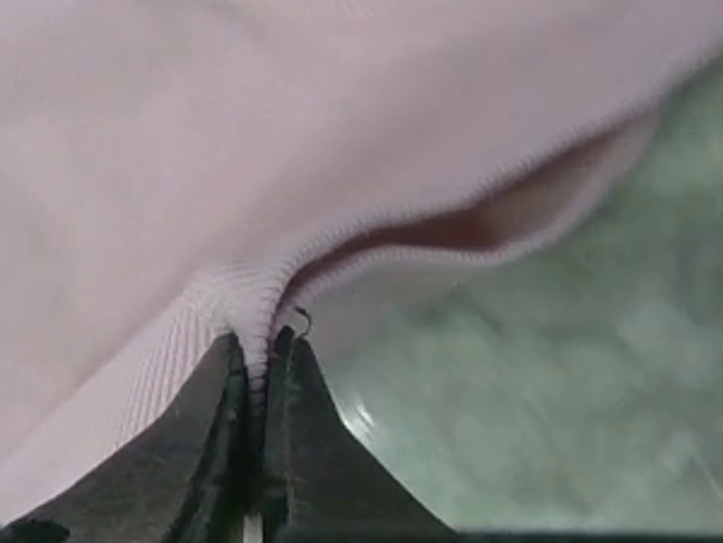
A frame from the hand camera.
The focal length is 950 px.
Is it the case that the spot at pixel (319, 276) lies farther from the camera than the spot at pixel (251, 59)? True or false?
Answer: False.
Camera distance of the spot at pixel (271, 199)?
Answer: 8.5 inches.
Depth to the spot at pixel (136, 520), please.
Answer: 3.1 inches.
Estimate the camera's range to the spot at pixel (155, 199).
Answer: 8.7 inches.
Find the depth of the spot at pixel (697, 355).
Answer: 8.3 inches.
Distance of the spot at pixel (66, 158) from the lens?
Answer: 8.7 inches.
